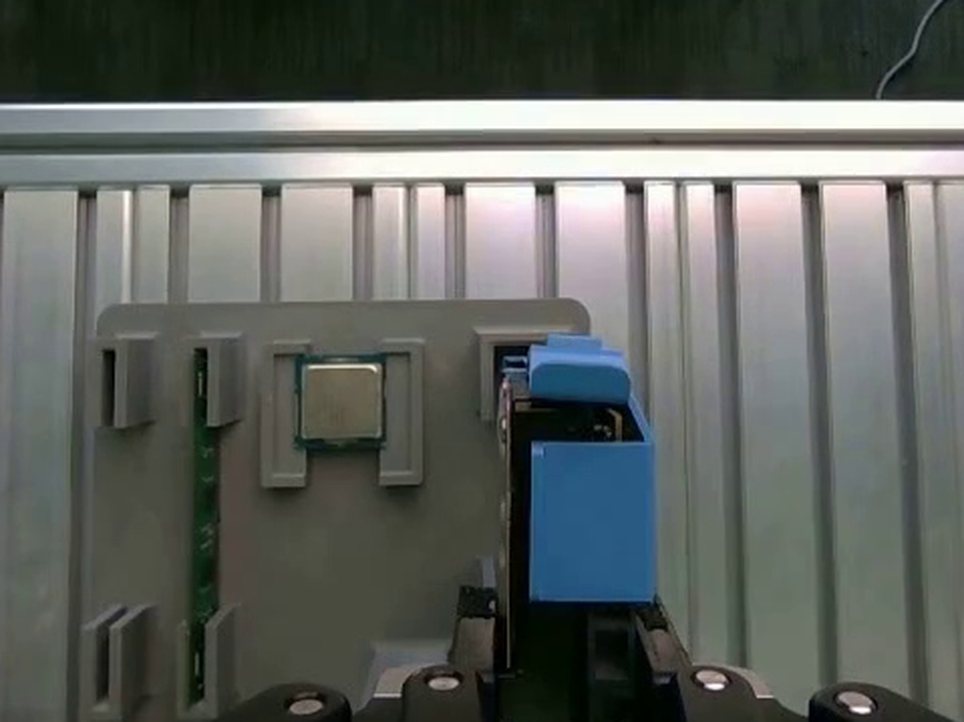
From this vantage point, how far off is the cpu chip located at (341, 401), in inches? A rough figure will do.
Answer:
13 inches
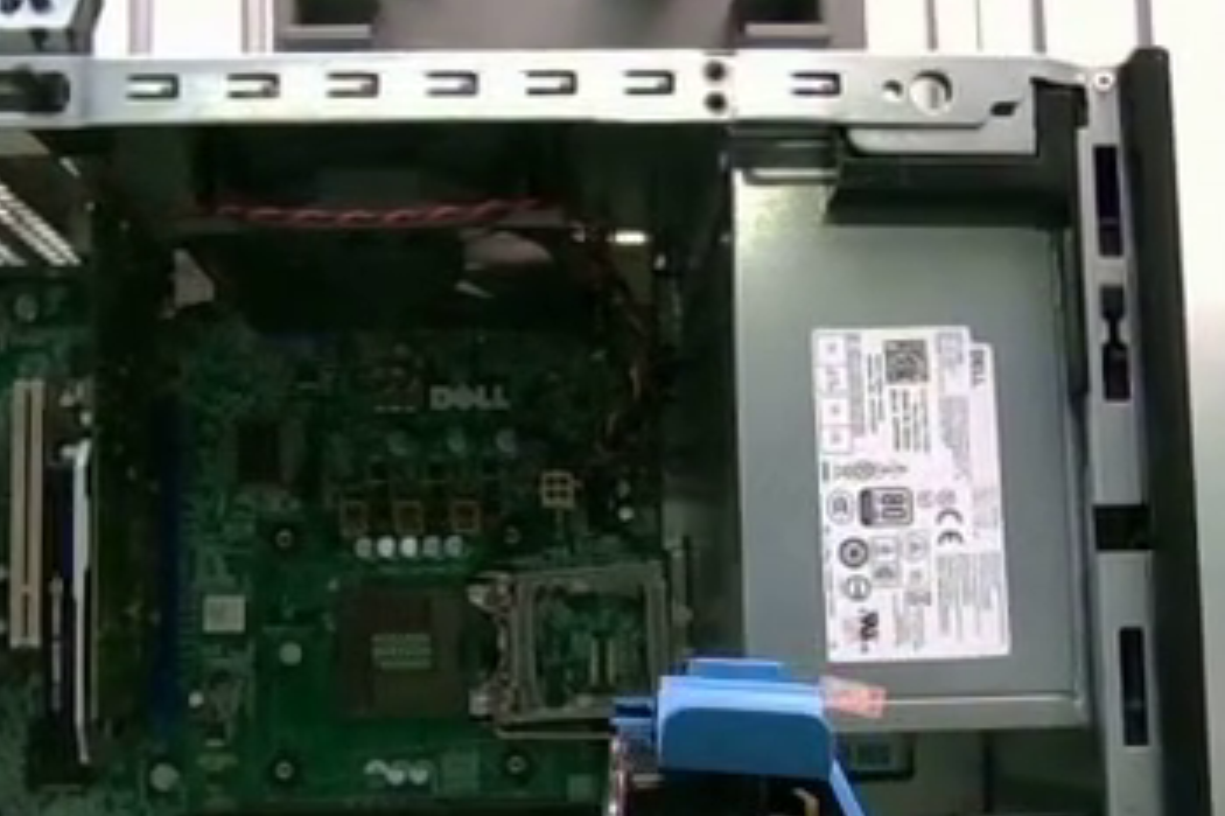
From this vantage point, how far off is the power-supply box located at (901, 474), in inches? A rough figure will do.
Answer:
13 inches
